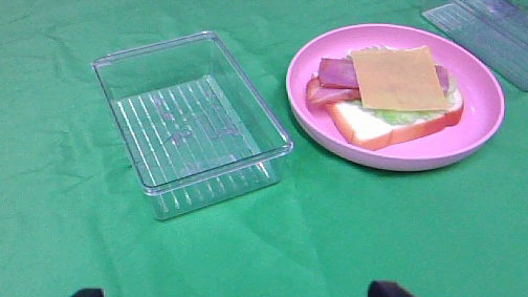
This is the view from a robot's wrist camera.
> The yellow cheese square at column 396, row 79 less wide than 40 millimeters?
no
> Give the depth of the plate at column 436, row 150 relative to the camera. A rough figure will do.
Around 495 millimeters.
